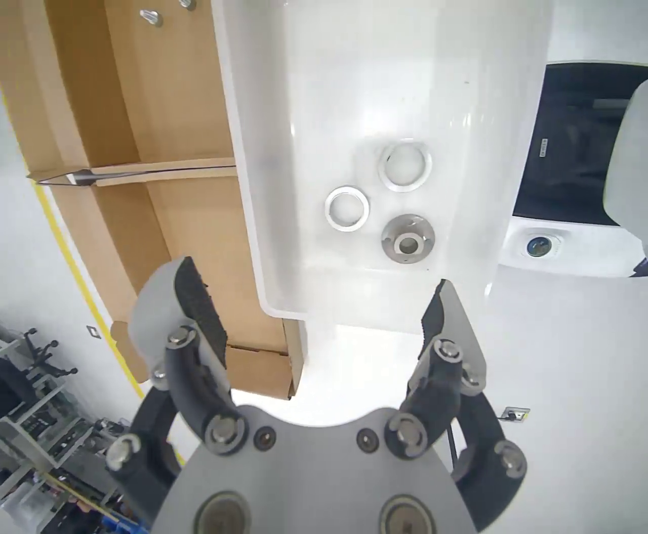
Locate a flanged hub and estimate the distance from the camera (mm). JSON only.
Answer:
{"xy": [408, 243], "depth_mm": 255}

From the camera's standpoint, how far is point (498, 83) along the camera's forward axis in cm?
18.8

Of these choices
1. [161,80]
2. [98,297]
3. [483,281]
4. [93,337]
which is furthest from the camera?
[93,337]

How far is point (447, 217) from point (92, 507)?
461.0 cm

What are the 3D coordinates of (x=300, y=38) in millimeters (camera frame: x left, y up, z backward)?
(13, 214, -212)

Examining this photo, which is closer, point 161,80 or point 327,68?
point 327,68

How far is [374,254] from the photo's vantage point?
11.36 inches

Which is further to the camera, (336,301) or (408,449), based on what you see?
(336,301)

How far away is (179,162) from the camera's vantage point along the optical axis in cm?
22.9

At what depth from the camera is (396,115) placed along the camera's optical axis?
0.729 ft

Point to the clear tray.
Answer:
(243, 151)

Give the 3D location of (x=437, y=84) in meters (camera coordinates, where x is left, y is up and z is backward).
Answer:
(-0.107, 0.163, -0.203)

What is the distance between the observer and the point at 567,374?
0.971 metres

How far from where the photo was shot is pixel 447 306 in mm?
101

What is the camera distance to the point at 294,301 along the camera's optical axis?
252mm

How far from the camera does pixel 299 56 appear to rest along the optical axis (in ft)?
0.718

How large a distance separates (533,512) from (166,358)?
2930mm

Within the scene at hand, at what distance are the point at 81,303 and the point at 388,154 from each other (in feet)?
8.242

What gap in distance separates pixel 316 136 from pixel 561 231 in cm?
56.8
